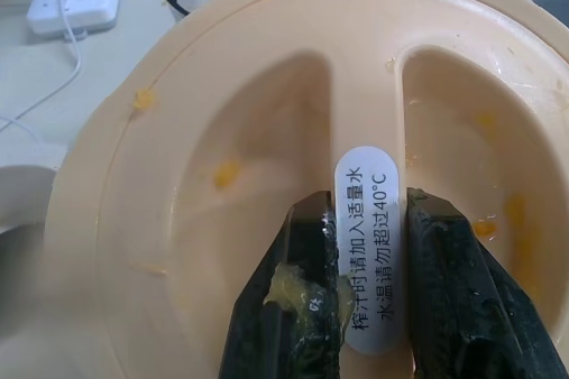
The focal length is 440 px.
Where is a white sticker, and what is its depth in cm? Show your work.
Pixel: (366, 174)
Edge pixels: (364, 147), (375, 354)
Apparent size = √((375 − 364)² + (354 − 147)²) = 207 px
Physical size ≈ 4.1 cm
Depth = focal length × physical size / apparent size = 440 × 4.1 / 207 = 8.7 cm
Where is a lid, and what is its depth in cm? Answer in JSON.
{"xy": [414, 58], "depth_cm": 10.9}
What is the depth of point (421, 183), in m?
0.118
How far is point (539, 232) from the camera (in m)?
0.104
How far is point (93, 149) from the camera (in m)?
0.107
